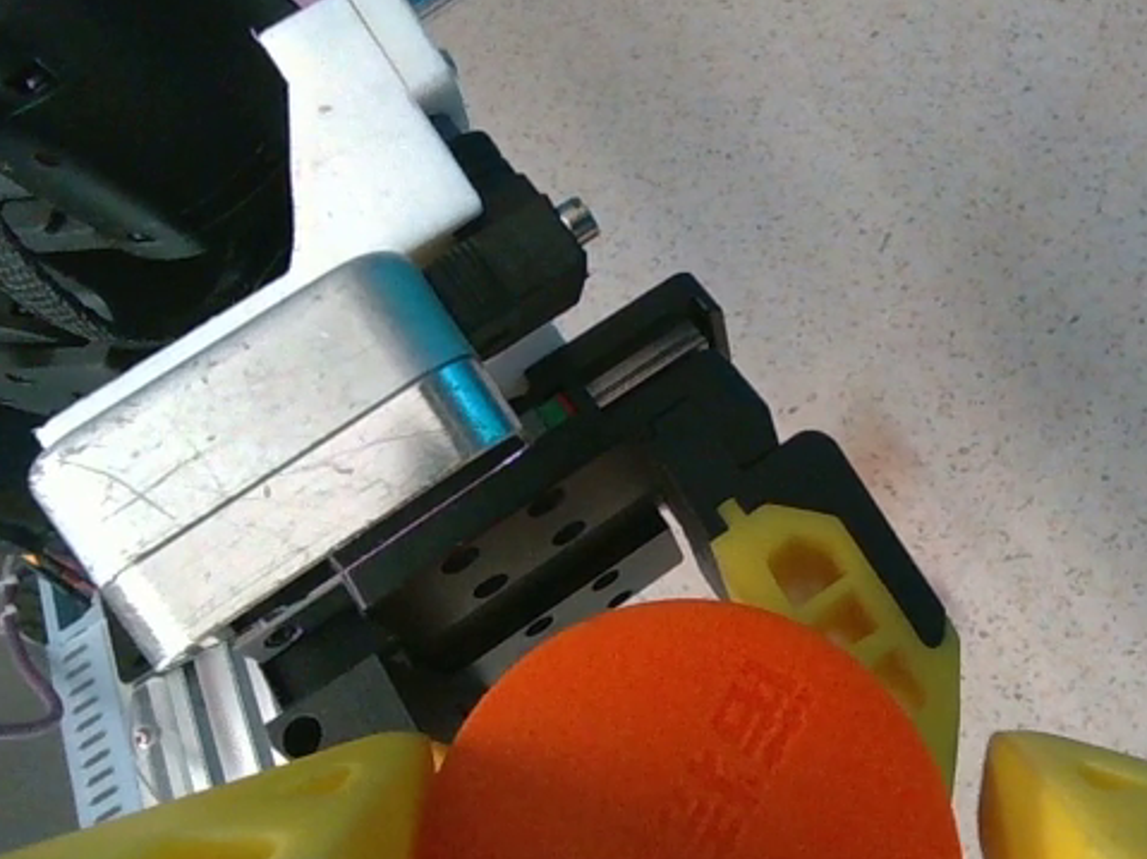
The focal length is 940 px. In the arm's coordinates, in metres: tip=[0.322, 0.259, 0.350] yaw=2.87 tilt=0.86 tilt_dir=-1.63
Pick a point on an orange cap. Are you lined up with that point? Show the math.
Orange cap: pixel (688, 802)
Spot straight below the gripper: (709, 778)
Error right in the picture ≈ 0.001 m
Error up in the picture ≈ -0.002 m
Picture right, in the arm's axes = (cos(yaw), sin(yaw)) = (cos(2.87), sin(2.87)) = (-0.963, 0.268)
Picture up, in the arm's axes = (-sin(yaw), cos(yaw)) = (-0.268, -0.963)
Move = error right × picture right + error up × picture up = 0.001 × (-0.963, 0.268) + (-0.002) × (-0.268, -0.963) = (0.000, 0.002) m
Target = tip + move = (0.322, 0.259) + (0.000, 0.002) = (0.322, 0.261) m
Length of the move = √(0.000² + 0.002²) = 0.002 m
Lined up (within 0.02 m)? 0.002 < 0.02, so yes
